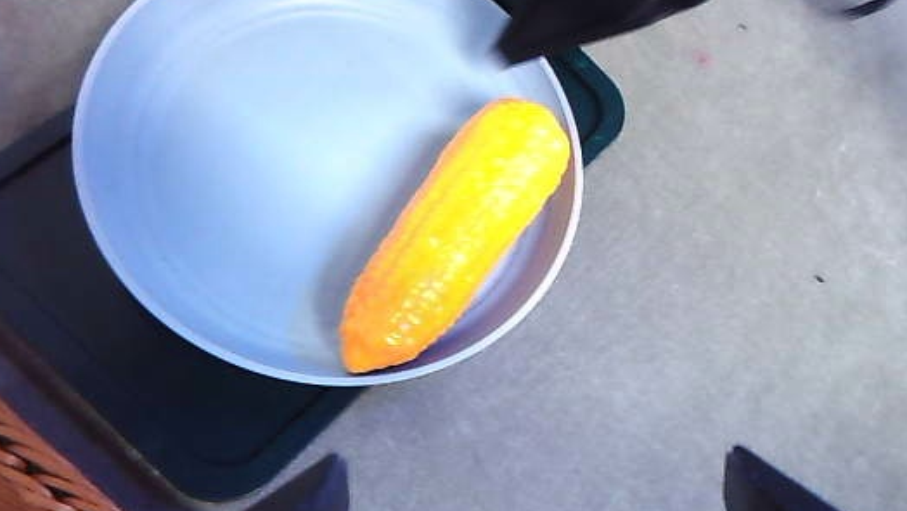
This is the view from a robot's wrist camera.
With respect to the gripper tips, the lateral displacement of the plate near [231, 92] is 5 in left.
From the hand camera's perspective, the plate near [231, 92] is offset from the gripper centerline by 1 in up.
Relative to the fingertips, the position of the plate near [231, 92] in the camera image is higher.
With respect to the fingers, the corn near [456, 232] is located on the left.
